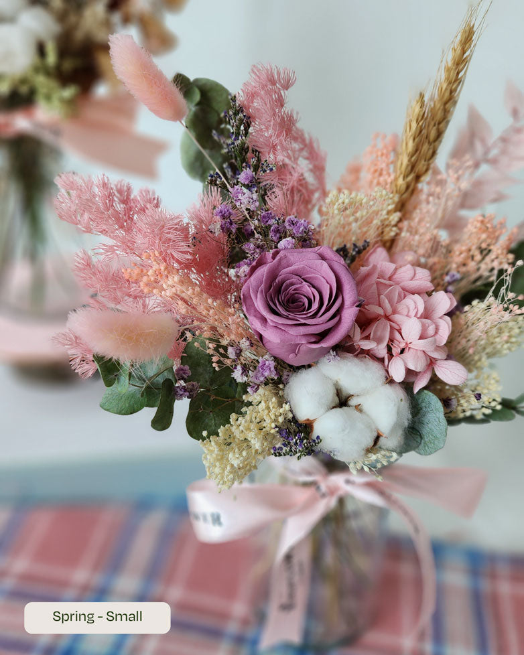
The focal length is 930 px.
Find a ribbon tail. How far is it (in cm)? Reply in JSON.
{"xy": [422, 557], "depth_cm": 44.3}
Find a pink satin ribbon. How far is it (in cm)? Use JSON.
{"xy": [311, 510], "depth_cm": 42.0}
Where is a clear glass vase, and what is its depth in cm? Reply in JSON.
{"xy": [336, 571], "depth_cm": 46.0}
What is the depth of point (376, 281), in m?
0.351
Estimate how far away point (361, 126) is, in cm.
52.2
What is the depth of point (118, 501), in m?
0.578
